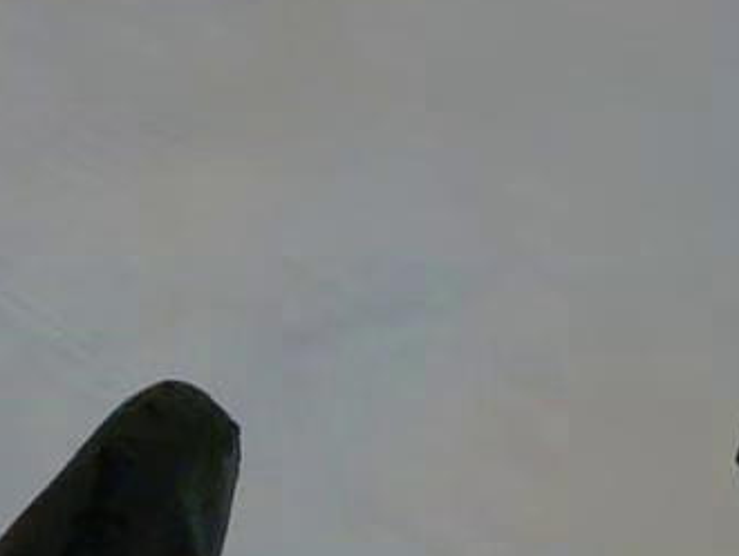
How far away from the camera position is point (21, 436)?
282 mm

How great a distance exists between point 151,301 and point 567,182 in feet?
0.550

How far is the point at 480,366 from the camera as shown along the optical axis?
29.8 centimetres

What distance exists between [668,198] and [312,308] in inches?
5.88

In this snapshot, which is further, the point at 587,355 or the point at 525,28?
the point at 525,28

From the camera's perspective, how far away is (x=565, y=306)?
31.6 centimetres

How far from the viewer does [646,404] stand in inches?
11.24

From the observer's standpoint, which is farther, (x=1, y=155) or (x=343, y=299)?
(x=1, y=155)

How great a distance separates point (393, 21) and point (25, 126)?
17.5cm

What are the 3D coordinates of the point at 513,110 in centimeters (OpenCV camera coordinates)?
(6.2, -7.2, 39.4)

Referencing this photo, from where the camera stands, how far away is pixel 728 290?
31.9 cm

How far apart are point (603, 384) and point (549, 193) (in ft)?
0.308

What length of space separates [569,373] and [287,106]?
0.178 m

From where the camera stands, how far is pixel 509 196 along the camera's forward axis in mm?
355

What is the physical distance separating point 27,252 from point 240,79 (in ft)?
0.417

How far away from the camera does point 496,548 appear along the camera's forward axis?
0.832 ft

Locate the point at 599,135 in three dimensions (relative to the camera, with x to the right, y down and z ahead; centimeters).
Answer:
(9.7, -6.0, 38.1)

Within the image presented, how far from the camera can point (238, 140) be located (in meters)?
0.380

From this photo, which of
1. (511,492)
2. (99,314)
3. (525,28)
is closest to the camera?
(511,492)

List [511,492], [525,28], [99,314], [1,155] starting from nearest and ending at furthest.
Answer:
[511,492] → [99,314] → [1,155] → [525,28]

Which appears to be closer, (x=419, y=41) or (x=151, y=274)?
(x=151, y=274)

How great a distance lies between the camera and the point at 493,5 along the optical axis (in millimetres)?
453

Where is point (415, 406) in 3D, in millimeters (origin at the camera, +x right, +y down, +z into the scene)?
(15, 42, 287)
